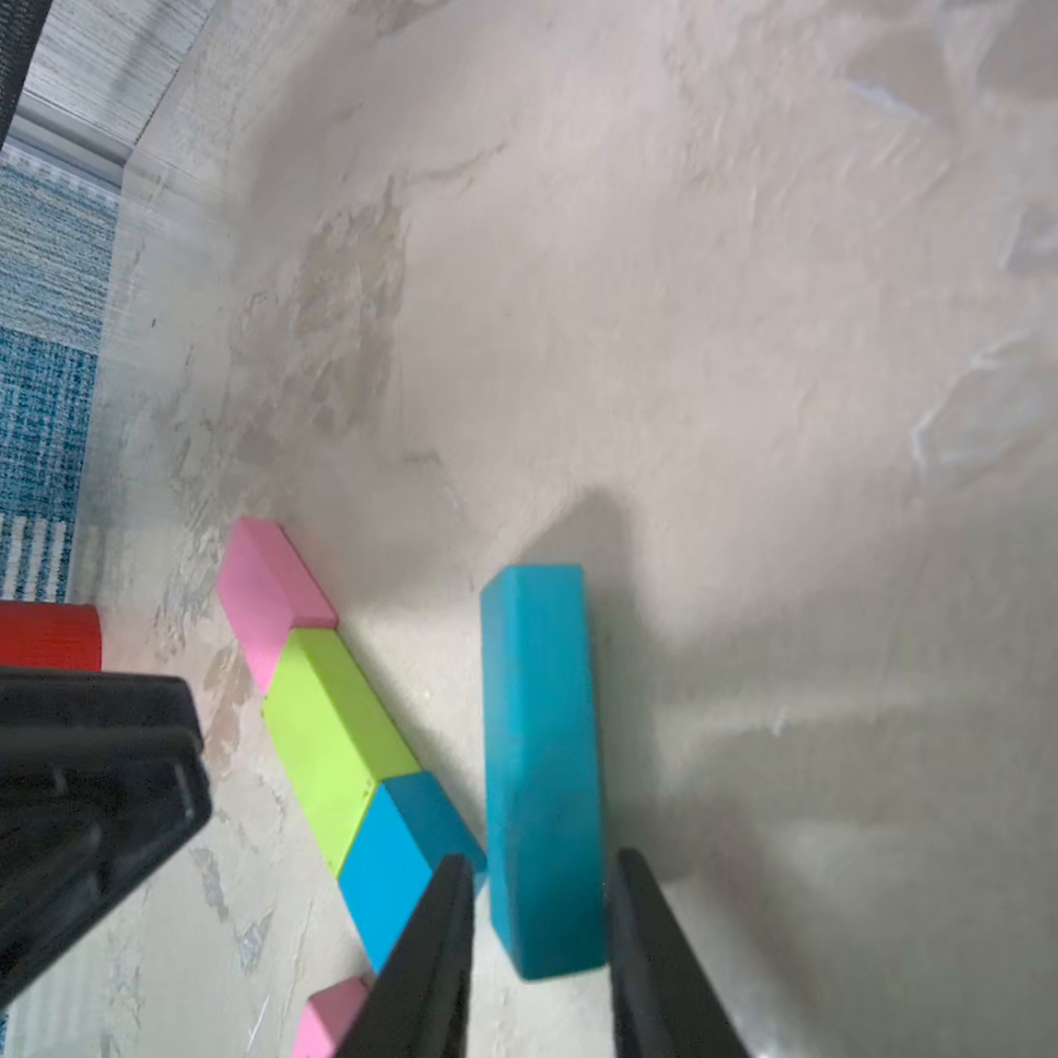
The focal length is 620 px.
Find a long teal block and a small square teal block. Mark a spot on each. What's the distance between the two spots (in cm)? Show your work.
Long teal block: pixel (541, 749), depth ≈ 11.0 cm
Small square teal block: pixel (412, 827), depth ≈ 13.7 cm
Offset across the image ≈ 3.7 cm
Depth offset = 13.7 - 11.0 = 2.7 cm
Total distance = sqrt(offset across the image^2 + depth offset^2) = sqrt(3.7^2 + 2.7^2) = 4.6 cm
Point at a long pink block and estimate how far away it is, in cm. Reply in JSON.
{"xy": [271, 597], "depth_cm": 19.5}
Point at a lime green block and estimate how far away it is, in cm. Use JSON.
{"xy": [332, 730], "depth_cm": 16.1}
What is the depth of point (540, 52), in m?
0.16
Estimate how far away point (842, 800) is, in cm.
9.2
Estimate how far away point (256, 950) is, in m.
0.20
